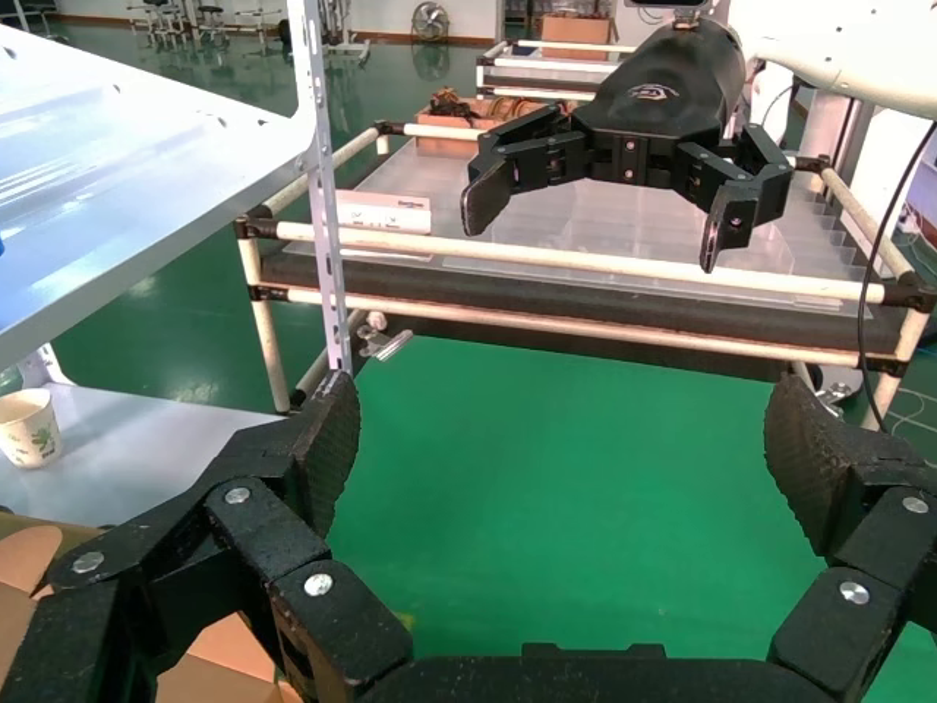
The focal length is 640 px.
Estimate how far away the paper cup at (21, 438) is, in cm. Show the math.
Real size: about 9.6 cm
Opposite edges: (11, 394), (29, 468)
Apparent size = sqrt((29 - 11)^2 + (468 - 394)^2) = 76 px
Depth = focal length * real size / apparent size = 640 * 9.6 / 76 = 80.8 cm
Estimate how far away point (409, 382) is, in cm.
74.1
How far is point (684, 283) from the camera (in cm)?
102.8
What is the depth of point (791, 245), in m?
1.141
